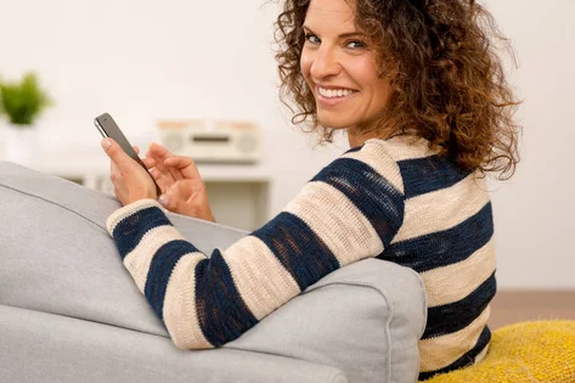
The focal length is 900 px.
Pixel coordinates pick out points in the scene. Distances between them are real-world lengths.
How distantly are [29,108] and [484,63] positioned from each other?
243 centimetres

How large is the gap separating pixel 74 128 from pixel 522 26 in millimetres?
2047

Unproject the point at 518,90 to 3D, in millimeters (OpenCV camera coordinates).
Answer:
(1052, -460, 4117)

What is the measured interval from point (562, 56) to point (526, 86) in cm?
22

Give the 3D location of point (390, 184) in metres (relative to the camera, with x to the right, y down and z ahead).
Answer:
(0.13, -0.01, 1.16)

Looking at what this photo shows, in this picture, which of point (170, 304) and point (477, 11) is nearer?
point (170, 304)

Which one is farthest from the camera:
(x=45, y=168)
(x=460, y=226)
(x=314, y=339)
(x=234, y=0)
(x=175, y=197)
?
(x=234, y=0)

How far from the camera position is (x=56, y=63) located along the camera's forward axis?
3.77 meters

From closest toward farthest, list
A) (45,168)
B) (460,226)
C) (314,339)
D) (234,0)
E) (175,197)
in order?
1. (314,339)
2. (460,226)
3. (175,197)
4. (45,168)
5. (234,0)

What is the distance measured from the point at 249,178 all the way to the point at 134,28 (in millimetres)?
910

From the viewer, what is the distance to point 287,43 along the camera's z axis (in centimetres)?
169

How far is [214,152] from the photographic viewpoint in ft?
11.5

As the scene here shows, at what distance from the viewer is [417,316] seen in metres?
1.07

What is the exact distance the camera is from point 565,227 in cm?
420

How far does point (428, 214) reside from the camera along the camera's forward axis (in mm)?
1204

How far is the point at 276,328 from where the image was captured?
1.03 m

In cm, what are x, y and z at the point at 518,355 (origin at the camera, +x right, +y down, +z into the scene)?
(34, 24, 131)

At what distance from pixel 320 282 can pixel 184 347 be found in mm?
178

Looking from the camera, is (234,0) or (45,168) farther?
(234,0)

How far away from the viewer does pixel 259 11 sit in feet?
12.8

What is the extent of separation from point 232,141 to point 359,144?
2.11 metres

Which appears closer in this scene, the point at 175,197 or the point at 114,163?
the point at 114,163

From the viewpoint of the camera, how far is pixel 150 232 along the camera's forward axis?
45.9 inches
